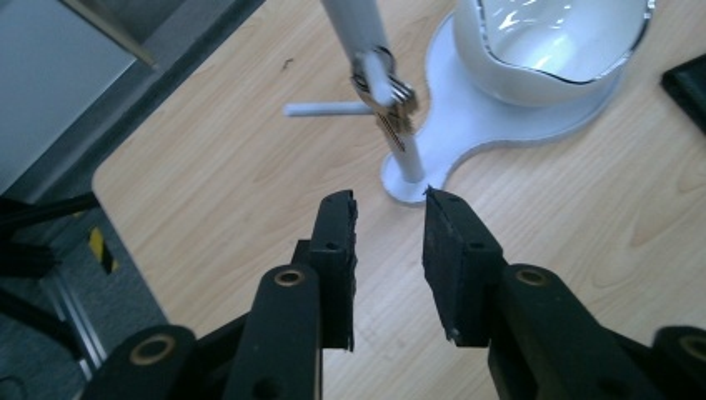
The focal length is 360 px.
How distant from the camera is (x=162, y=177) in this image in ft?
1.385

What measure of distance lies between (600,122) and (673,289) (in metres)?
0.141

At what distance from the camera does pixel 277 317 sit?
6.0 centimetres

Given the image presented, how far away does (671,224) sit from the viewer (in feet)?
0.899

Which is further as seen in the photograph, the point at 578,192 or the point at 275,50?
the point at 275,50

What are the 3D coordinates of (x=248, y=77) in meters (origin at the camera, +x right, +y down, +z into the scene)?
(-0.124, -0.145, 0.427)

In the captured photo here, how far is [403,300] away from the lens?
31.2 centimetres

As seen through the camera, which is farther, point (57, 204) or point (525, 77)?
point (57, 204)

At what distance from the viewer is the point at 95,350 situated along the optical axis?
3.674ft

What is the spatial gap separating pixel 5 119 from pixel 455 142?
140.2cm

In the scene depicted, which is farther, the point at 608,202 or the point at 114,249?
the point at 114,249

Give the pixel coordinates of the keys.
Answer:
[403,95]

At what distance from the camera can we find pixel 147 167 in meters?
0.433

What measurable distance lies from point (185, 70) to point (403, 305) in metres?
1.317

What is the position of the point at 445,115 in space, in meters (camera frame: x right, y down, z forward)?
(0.085, -0.078, 0.335)

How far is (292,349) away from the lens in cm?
5.3

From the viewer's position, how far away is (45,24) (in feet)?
3.447

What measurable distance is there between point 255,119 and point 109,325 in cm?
109.3
